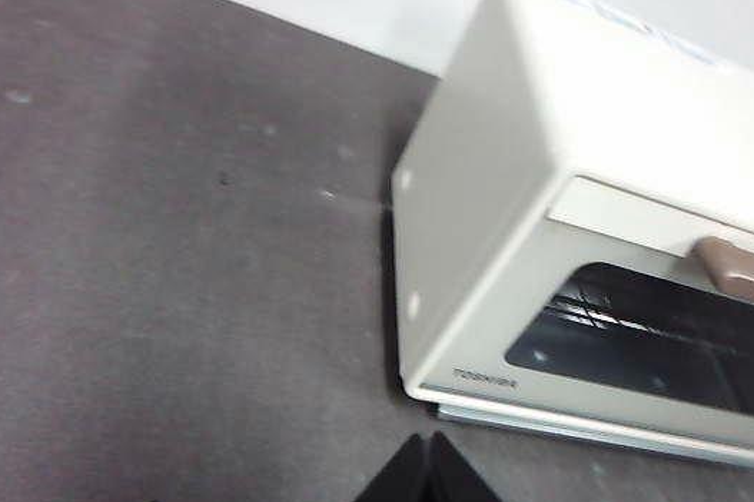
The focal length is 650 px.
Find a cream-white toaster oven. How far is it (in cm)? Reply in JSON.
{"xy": [635, 225], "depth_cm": 28.7}
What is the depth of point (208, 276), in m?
0.410
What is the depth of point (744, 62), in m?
0.716
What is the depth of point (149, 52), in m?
0.543
